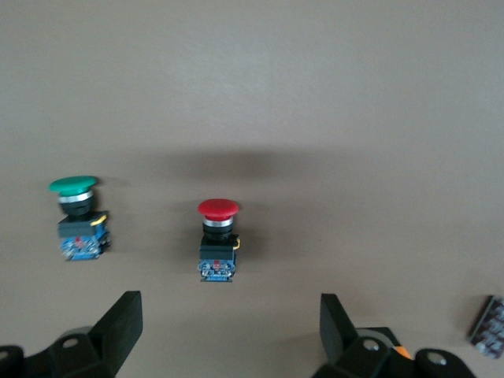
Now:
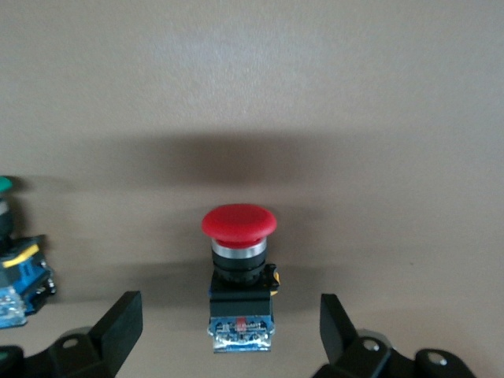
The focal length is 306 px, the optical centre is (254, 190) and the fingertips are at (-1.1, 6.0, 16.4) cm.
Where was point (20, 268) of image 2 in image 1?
[97, 227]
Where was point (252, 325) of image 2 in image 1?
[222, 265]
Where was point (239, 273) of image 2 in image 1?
[216, 235]
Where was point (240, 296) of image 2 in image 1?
[217, 248]
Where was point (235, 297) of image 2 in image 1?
[213, 248]
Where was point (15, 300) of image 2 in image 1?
[94, 243]
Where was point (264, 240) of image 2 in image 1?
[232, 218]
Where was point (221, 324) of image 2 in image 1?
[205, 263]
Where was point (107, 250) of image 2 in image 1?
[143, 222]
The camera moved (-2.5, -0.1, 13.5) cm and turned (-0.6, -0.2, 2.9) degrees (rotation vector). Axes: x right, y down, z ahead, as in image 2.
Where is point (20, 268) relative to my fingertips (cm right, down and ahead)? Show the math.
In image 1: (97, 227)
Lens distortion: small
With the camera's turn undone = (97, 227) rotated by (0.6, 0.2, -2.9) degrees = (101, 232)
Parallax in x = 101 - 20 = 81 px
Pixels from centre = 101 - 254 = -153 px
Depth = (focal length * move right - pixels from centre * move ahead) / parallax = (306 * (-2.5) - (-153) * 13.5) / 81 = (-765 - (-2065.5)) / 81 = 1300.5 / 81 = 16.1 cm
Right of the camera ≈ -12.5 cm
Down from the camera ≈ 4.1 cm
Offset = (right, down, depth) - fingertips = (-12.5, 4.1, 16.1) - (-1.1, 6.0, 16.4) = (-11.4, -1.9, -0.3) cm
Would closing now pinch that exact spot? no
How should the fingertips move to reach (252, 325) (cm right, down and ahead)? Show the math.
In image 1: (222, 265)
Lens distortion: small
With the camera's turn undone = (222, 265) rotated by (0.6, 0.2, -2.9) degrees = (227, 263)
Parallax in y = 263 - 325 = -62 px
Pixels from centre = 263 - 190 = 73 px
Depth = (focal length * move down - pixels from centre * move ahead) / parallax = (306 * (-0.1) - 73 * 13.5) / (-62) = (-30.6 - 985.5) / (-62) = -1016.1 / (-62) = 16.4 cm
Right of the camera = (x - centre x) * depth / focal length = (252 - 254) * 16.4 / 306 = -0.1 cm
Down from the camera = (y - centre y) * depth / focal length = (325 - 190) * 16.4 / 306 = 7.2 cm
Offset = (right, down, depth) - fingertips = (-0.1, 7.2, 16.4) - (-1.1, 6.0, 16.4) = (1.0, 1.2, 0.0) cm
Would closing now pinch that exact spot? maybe
